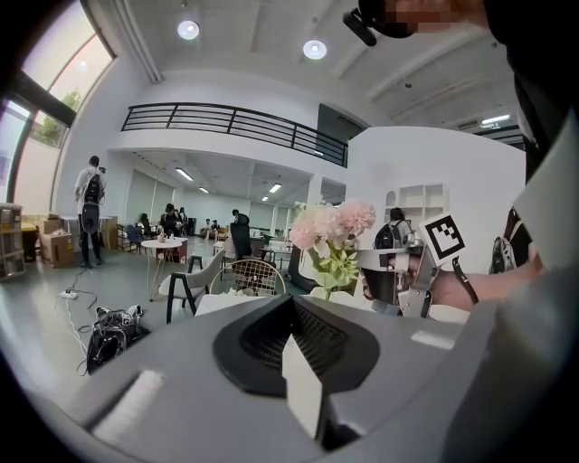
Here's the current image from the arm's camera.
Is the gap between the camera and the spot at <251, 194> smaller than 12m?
Yes.
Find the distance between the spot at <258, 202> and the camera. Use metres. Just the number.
6.21
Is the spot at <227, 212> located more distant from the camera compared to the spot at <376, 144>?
Yes.
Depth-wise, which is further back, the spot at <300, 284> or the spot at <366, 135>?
spot at <366, 135>
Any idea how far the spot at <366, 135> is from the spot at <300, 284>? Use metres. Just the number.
3.75
